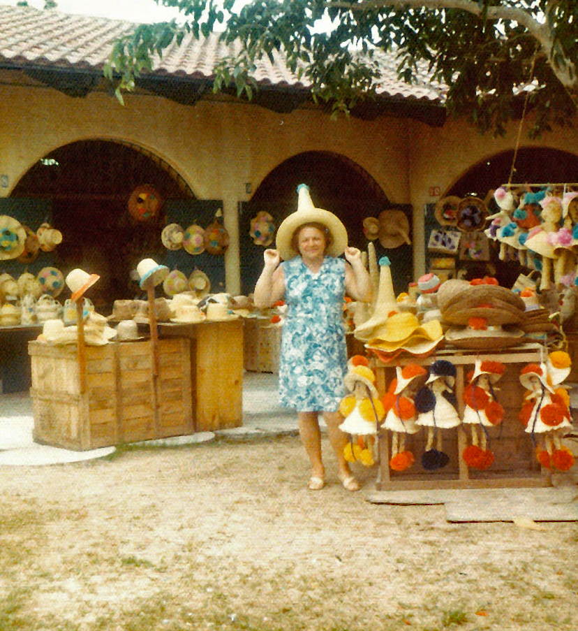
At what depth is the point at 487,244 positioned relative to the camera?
11.5 metres

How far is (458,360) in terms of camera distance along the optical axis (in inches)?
183

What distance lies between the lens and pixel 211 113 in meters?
10.6

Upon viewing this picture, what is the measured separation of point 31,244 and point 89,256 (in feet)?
17.0

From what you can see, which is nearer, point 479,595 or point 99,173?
point 479,595

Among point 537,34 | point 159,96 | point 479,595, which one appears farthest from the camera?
point 159,96

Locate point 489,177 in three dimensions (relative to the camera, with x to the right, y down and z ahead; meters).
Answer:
(2.99, -2.06, 12.84)

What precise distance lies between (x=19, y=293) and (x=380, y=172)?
523 cm

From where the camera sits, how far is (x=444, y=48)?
754 centimetres

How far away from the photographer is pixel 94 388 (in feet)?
19.4

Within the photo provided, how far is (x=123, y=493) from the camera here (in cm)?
488

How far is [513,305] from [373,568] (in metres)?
1.79

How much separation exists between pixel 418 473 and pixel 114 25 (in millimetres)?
9549

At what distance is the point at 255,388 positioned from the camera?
880 centimetres

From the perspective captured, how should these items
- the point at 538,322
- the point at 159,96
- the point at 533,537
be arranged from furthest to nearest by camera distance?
the point at 159,96 > the point at 538,322 > the point at 533,537

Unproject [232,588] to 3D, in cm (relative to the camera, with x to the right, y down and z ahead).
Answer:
(-22, 109, 344)

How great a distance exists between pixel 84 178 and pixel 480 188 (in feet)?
19.1

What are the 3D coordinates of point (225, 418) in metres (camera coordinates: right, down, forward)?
(-0.48, 0.79, 6.59)

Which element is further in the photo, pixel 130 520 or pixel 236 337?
pixel 236 337

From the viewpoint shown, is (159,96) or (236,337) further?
(159,96)

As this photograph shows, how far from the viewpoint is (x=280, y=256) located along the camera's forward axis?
495 centimetres

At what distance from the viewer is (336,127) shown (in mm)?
11477

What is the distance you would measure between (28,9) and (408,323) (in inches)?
375
